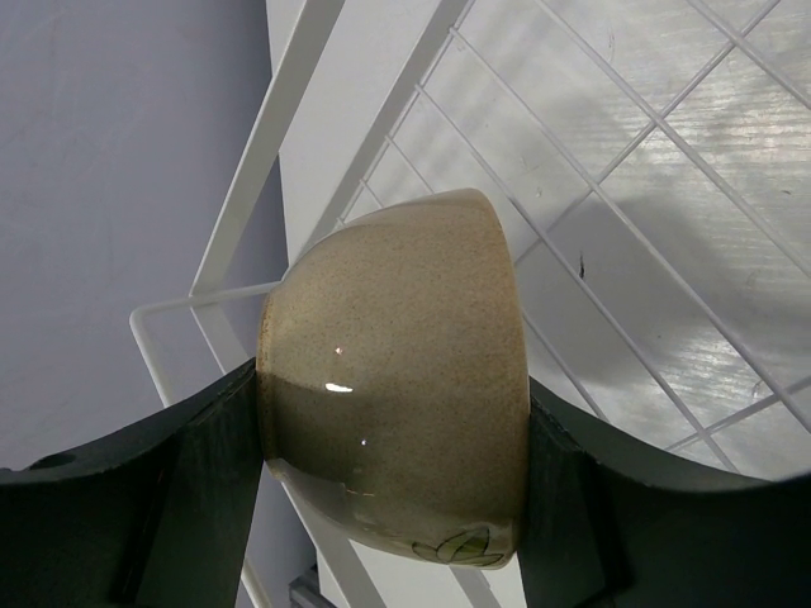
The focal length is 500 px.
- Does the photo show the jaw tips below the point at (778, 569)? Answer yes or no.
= no
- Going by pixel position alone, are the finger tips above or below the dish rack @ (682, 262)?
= below
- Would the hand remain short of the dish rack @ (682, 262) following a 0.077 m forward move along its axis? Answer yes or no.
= no
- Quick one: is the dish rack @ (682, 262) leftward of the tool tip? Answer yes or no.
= no
